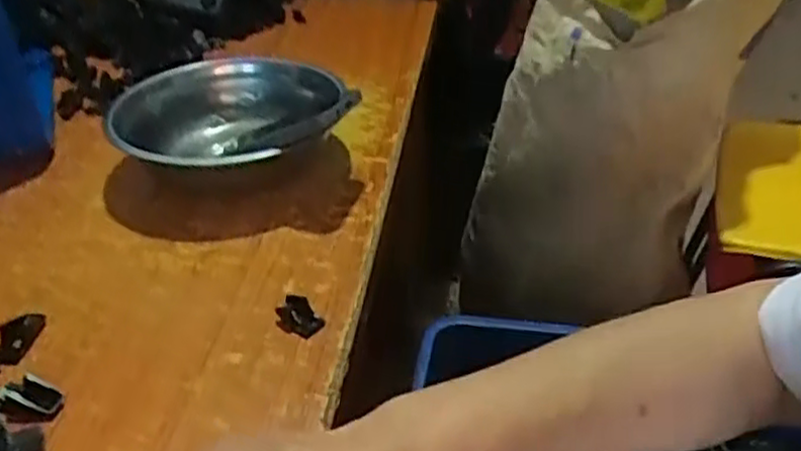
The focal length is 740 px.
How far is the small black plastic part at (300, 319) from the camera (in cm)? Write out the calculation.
Opposite edges: (286, 295), (316, 333)
Physical span ≈ 3.2 cm
Apparent span = √((316 − 286)² + (333 − 295)²) = 48 px
Distance from the camera = focal length × physical span ÷ apparent span = 740 × 3.2 ÷ 48 = 49.3 cm
